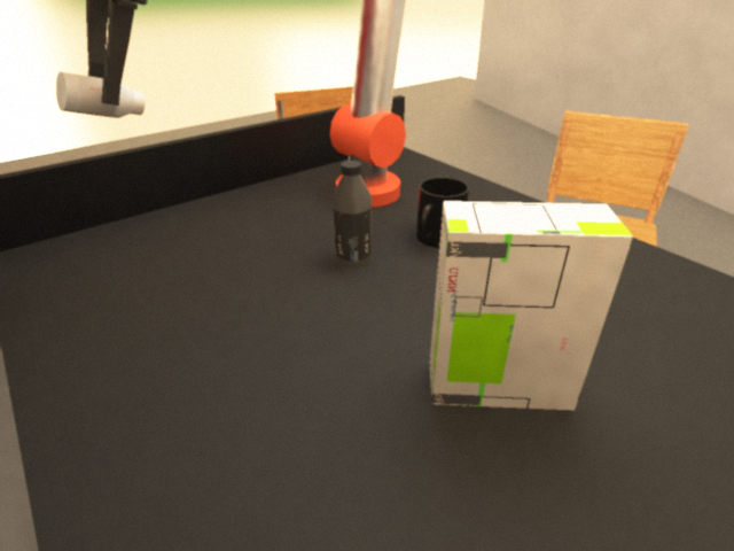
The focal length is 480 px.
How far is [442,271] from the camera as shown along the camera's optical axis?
18.62 inches

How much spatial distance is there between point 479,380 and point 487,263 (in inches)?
5.87

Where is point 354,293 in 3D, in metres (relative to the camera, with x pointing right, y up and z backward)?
(-0.018, -0.027, -0.726)

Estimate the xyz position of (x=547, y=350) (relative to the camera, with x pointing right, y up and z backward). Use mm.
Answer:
(184, -77, -491)

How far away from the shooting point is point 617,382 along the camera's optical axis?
22.47 inches

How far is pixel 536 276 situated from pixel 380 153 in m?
0.54

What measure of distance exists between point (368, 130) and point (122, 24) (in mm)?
444

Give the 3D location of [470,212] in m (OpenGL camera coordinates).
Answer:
(0.098, 0.059, -0.454)

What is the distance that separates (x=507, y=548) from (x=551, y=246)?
263mm

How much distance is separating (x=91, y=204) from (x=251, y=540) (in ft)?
2.37

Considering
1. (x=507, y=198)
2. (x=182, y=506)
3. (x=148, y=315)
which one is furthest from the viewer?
(x=507, y=198)

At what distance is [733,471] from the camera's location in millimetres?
472

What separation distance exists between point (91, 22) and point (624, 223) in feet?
6.26

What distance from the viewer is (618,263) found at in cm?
43.0

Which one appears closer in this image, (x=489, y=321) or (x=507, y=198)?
(x=489, y=321)

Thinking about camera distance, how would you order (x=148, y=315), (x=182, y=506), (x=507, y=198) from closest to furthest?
(x=182, y=506)
(x=148, y=315)
(x=507, y=198)

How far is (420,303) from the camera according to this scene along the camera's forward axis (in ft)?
2.31

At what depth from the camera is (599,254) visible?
42.6cm

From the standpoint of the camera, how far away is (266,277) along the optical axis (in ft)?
2.51

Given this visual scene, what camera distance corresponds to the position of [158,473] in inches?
18.69

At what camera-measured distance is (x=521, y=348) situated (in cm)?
49.1

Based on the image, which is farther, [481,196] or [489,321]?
[481,196]
